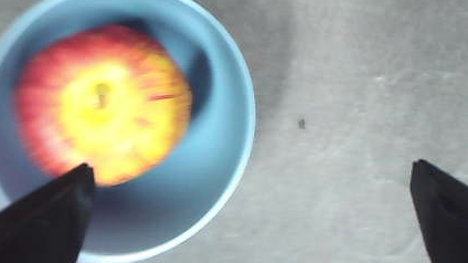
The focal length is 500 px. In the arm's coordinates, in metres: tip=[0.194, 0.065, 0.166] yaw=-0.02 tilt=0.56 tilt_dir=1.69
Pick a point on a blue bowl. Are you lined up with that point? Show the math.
Blue bowl: at (212, 193)
Spot straight below the gripper: (276, 162)
Error right in the picture ≈ -0.026 m
Error up in the picture ≈ -0.013 m
Picture right, in the arm's axes = (cos(yaw), sin(yaw)) = (cos(-0.02), sin(-0.02)) = (1.000, -0.020)
Picture up, in the arm's axes = (-sin(yaw), cos(yaw)) = (0.020, 1.000)
Move = error right × picture right + error up × picture up = -0.026 × (1.000, -0.020) + (-0.013) × (0.020, 1.000) = (-0.026, -0.012) m
New position = tip + move = (0.194, 0.065) + (-0.026, -0.012) = (0.168, 0.053) m
Distance to move = √((-0.026)² + (-0.012)²) = 0.029 m
Lined up (within 0.02 m)? 0.029 ≥ 0.02, so no
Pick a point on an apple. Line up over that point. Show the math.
Apple: at (106, 103)
Spot straight below the gripper: (276, 162)
Error right in the picture ≈ -0.070 m
Error up in the picture ≈ 0.025 m
Picture right, in the arm's axes = (cos(yaw), sin(yaw)) = (cos(-0.02), sin(-0.02)) = (1.000, -0.020)
Picture up, in the arm's axes = (-sin(yaw), cos(yaw)) = (0.020, 1.000)
Move = error right × picture right + error up × picture up = -0.070 × (1.000, -0.020) + 0.025 × (0.020, 1.000) = (-0.070, 0.026) m
New position = tip + move = (0.194, 0.065) + (-0.070, 0.026) = (0.124, 0.091) m
Distance to move = √((-0.070)² + 0.026²) = 0.075 m
Lined up already (within 0.02 m)? 0.075 ≥ 0.02, so no
